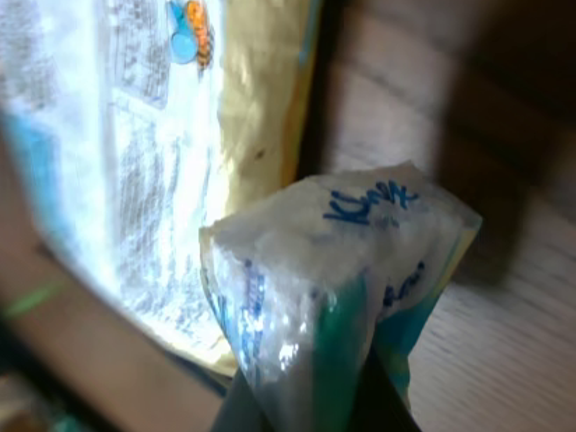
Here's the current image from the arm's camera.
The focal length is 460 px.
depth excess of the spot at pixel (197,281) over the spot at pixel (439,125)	3.1 cm
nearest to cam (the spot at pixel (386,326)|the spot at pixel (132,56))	the spot at pixel (386,326)
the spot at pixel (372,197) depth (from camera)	8.3 cm
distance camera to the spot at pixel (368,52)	11.0 cm
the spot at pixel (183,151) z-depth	11.3 cm
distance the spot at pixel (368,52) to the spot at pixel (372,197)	4.5 cm
